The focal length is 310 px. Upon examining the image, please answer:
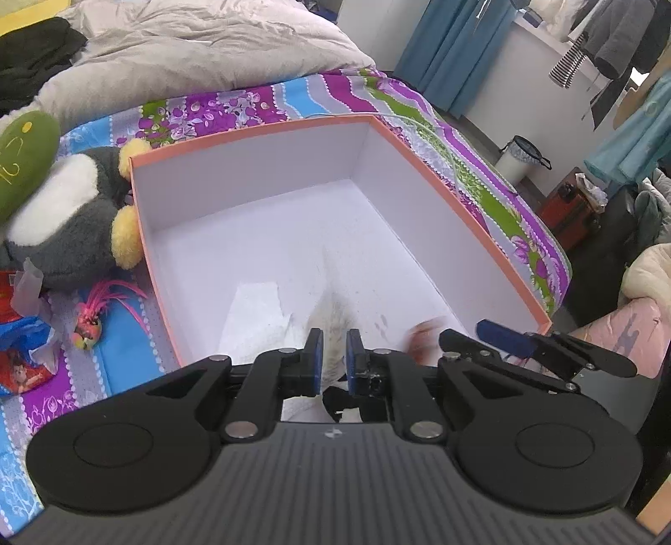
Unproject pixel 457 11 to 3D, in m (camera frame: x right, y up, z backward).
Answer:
(0.837, 1.713, -1.499)

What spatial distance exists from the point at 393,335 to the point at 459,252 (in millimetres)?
125

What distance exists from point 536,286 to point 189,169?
0.564m

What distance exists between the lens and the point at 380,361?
4.09 inches

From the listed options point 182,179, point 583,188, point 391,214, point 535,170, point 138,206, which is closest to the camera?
point 138,206

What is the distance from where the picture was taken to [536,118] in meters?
1.607

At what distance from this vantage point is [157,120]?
439 millimetres

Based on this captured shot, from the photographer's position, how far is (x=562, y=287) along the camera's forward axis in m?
0.537

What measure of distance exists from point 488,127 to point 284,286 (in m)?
2.217

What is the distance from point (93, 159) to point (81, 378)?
239mm

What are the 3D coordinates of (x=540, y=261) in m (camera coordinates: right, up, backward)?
(0.402, 0.003, -0.518)

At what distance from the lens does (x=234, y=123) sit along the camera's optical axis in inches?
18.51

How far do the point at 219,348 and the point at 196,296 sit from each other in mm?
65

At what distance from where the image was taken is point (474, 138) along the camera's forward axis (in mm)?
1977

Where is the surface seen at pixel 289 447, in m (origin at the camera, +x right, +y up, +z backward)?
(-0.009, -0.037, -0.054)

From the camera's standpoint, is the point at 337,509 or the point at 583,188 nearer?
the point at 337,509

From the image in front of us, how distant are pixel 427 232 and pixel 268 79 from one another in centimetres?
45.3

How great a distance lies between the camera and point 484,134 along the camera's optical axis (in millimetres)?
1994

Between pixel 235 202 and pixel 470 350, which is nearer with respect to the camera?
pixel 470 350

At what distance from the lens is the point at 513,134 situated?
5.921ft

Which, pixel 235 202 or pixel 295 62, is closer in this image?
pixel 235 202

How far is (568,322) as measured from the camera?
1.202 meters

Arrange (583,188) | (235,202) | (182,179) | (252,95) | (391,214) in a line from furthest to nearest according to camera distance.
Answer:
1. (583,188)
2. (252,95)
3. (391,214)
4. (235,202)
5. (182,179)
